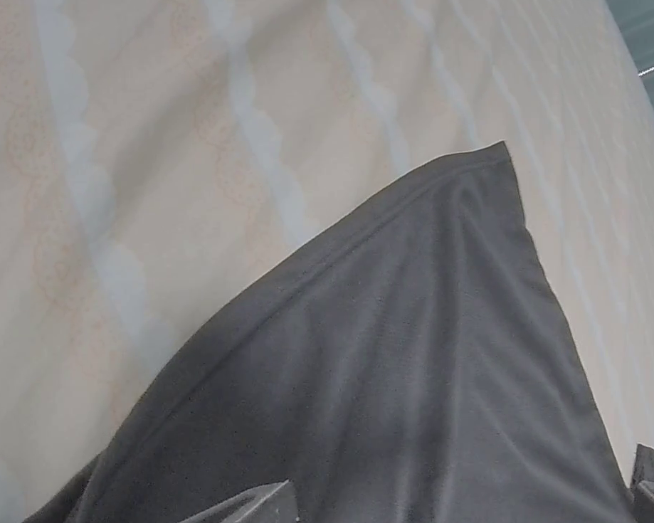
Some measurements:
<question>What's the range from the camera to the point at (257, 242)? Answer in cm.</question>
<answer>15.9 centimetres</answer>
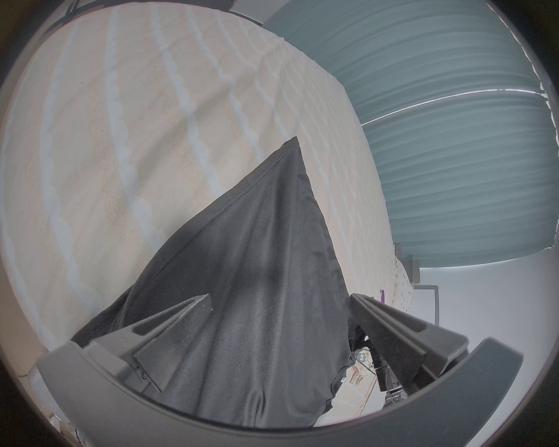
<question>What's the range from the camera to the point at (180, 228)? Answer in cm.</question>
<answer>11.8 centimetres</answer>
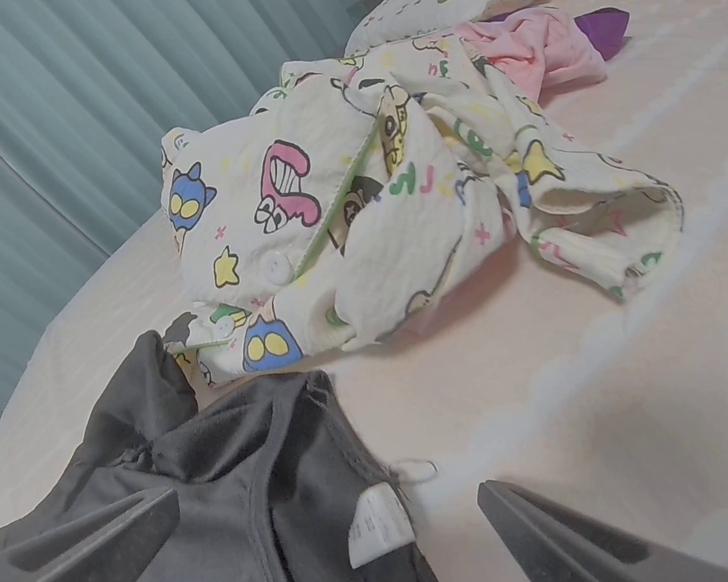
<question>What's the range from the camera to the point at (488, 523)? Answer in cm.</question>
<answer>9.0 centimetres</answer>
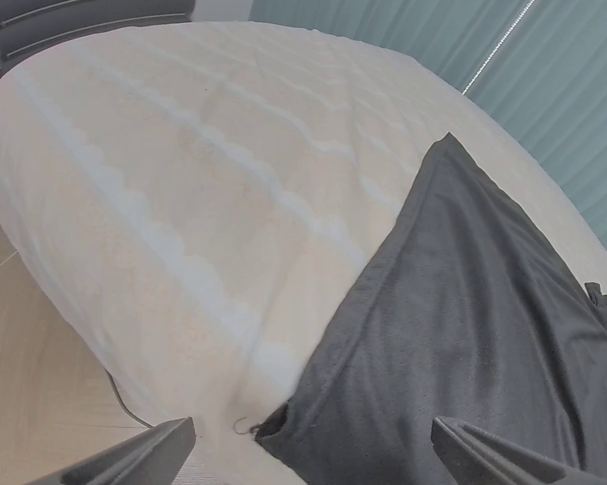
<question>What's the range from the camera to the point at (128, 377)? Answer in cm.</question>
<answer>9.7 centimetres</answer>
